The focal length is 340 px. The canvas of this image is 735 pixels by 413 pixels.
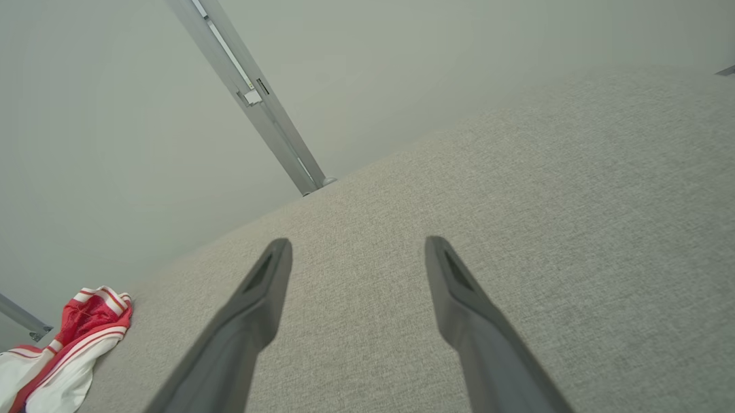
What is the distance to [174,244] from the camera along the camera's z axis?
2.628 feet

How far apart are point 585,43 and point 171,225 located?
97.1cm

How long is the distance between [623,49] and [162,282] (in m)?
0.93

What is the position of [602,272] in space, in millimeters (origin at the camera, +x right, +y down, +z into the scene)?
(137, 39, 201)

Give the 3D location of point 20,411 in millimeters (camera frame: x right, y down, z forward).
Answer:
(-412, 244, 342)

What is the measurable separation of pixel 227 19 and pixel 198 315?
522 mm

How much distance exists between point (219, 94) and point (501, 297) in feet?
2.09

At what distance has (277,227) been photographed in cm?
41.3

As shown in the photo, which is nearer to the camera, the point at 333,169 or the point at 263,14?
the point at 263,14

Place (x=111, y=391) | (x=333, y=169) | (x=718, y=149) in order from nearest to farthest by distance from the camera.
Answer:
(x=718, y=149) < (x=111, y=391) < (x=333, y=169)

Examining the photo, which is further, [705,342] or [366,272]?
[366,272]

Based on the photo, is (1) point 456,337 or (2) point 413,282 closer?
(1) point 456,337

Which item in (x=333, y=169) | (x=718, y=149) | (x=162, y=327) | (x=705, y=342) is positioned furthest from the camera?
(x=333, y=169)

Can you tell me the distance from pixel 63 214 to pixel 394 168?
82.0 cm

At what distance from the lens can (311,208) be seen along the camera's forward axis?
0.41 m

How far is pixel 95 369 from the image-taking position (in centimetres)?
34.2

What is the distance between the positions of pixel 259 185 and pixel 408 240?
54.8cm

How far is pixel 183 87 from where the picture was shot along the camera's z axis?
631mm

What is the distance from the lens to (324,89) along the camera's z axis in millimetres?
668

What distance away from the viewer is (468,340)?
7.7 centimetres

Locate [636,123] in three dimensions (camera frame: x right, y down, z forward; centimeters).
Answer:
(22.5, -6.9, 29.2)

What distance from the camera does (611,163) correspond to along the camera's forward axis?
26.6 cm

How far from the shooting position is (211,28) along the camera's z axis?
23.19 inches
